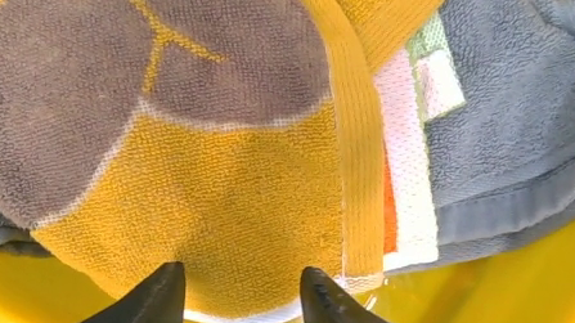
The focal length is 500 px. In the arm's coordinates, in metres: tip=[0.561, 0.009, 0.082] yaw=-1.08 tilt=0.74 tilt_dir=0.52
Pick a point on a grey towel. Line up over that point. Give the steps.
Grey towel: at (557, 50)
Where the gripper would land: (244, 271)
Gap right in the picture ≈ 0.102 m
Gap up in the picture ≈ 0.072 m
Picture right, in the arm's axes = (cos(yaw), sin(yaw)) = (cos(-1.08), sin(-1.08)) = (0.471, -0.882)
Picture up, in the arm's axes = (-sin(yaw), cos(yaw)) = (0.882, 0.471)
Move = gap right * picture right + gap up * picture up = 0.102 * (0.471, -0.882) + 0.072 * (0.882, 0.471) = (0.112, -0.056) m
New position = tip + move = (0.561, 0.009) + (0.112, -0.056) = (0.673, -0.047) m
Length of the move = sqrt(0.112^2 + (-0.056)^2) = 0.125 m
Lined up before the move (within 0.02 m)? 0.125 >= 0.02, so no
